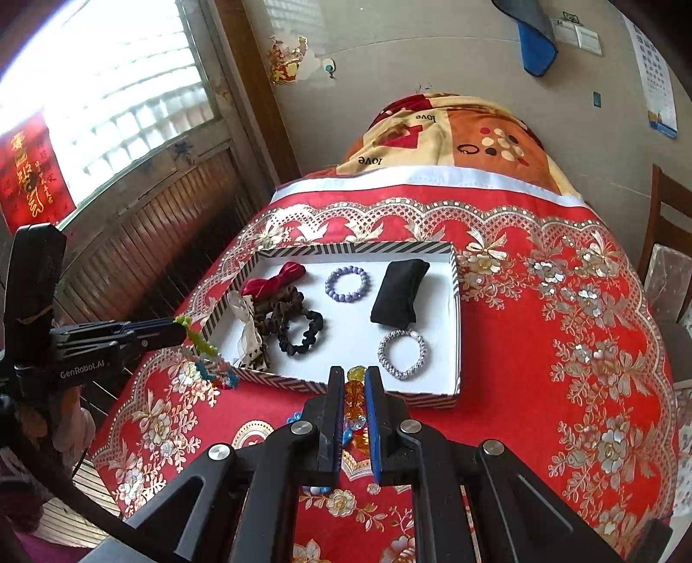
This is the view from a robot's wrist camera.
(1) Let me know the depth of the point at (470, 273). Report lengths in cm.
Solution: Maybe 35.0 centimetres.
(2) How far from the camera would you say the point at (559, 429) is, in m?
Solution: I'd say 0.181 metres.
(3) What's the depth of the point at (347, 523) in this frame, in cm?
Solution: It's roughly 18.0 centimetres from the lens.
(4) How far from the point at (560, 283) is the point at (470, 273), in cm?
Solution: Approximately 14.5 centimetres.
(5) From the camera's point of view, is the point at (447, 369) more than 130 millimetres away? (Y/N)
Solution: Y
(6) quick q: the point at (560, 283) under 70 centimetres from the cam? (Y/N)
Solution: Y
